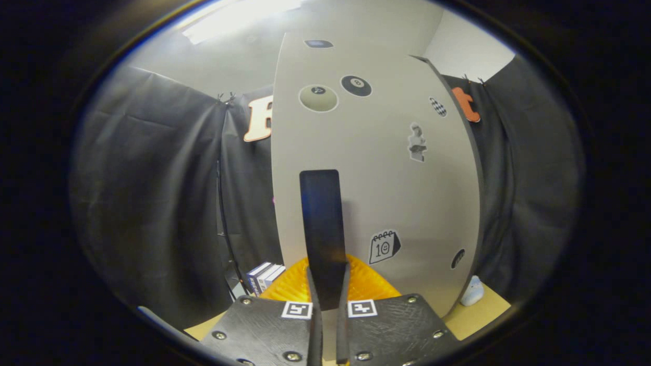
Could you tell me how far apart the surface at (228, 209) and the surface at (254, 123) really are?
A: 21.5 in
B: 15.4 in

A

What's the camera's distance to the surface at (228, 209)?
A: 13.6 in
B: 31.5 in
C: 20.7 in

B

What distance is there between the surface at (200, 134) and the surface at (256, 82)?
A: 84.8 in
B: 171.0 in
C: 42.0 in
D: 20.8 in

D

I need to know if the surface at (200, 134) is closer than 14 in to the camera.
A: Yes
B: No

B

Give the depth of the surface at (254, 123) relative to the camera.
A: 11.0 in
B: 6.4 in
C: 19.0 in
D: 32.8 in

D

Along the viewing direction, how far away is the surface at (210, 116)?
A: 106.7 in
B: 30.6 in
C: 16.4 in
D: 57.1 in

B

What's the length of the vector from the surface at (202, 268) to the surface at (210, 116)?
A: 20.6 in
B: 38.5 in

B

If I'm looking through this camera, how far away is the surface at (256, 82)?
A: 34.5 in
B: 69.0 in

A

